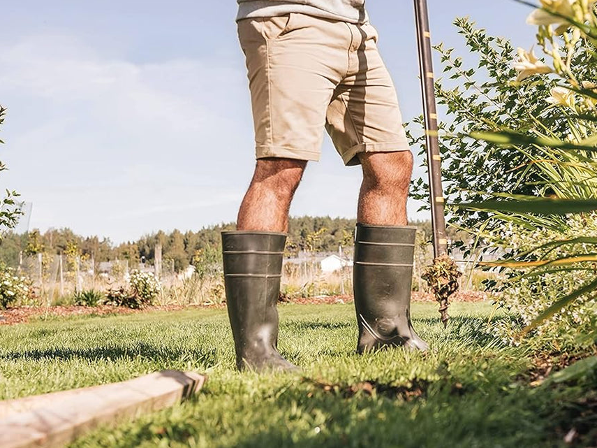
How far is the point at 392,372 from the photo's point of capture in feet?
6.13

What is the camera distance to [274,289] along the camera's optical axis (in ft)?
8.28

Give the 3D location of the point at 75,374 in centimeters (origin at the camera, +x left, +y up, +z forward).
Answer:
(72, -49, 245)

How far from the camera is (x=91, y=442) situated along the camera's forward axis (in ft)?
4.46

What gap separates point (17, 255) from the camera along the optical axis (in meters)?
25.9

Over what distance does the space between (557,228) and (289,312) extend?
6.21 metres

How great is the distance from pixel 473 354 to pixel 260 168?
3.20ft

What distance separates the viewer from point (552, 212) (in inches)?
46.5

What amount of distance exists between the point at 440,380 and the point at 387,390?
13cm

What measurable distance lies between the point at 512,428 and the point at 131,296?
37.3 ft

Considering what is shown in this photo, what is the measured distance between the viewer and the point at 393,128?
9.32 feet

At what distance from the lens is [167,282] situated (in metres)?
16.0

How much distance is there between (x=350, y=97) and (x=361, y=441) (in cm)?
187

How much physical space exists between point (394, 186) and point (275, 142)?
1.85 feet

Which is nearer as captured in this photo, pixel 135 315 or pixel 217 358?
pixel 217 358

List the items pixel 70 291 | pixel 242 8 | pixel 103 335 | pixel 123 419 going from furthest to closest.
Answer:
pixel 70 291 → pixel 103 335 → pixel 242 8 → pixel 123 419

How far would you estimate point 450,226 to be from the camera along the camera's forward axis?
4.30 meters

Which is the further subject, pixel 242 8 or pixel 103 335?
pixel 103 335

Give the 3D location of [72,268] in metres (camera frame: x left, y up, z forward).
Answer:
(6.49, -1.27, 21.74)

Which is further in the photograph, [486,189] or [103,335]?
[103,335]

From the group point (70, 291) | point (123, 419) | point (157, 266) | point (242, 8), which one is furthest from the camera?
point (157, 266)

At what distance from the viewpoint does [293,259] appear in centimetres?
2553

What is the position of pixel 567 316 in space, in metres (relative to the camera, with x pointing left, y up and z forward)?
(-0.82, -0.28, 2.14)
